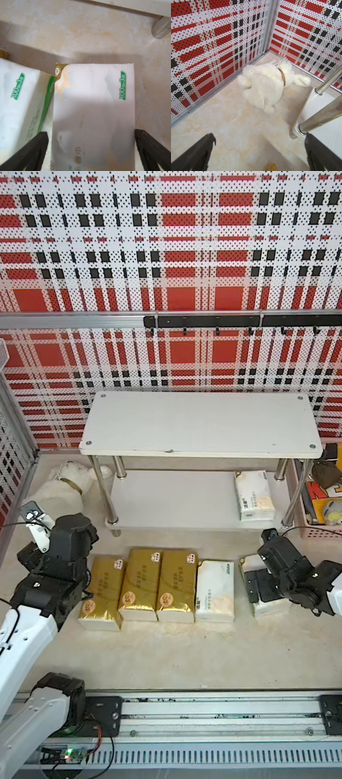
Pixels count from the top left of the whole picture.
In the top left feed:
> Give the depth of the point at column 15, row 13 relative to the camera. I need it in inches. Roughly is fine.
7 inches
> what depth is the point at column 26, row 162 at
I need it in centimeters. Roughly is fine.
7 centimeters
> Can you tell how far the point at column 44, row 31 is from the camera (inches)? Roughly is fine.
7 inches
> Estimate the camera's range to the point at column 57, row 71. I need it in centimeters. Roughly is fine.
10 centimeters
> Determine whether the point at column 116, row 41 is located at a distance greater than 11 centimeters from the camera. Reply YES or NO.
YES
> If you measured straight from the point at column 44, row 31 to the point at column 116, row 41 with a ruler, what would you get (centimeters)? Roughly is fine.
13 centimeters
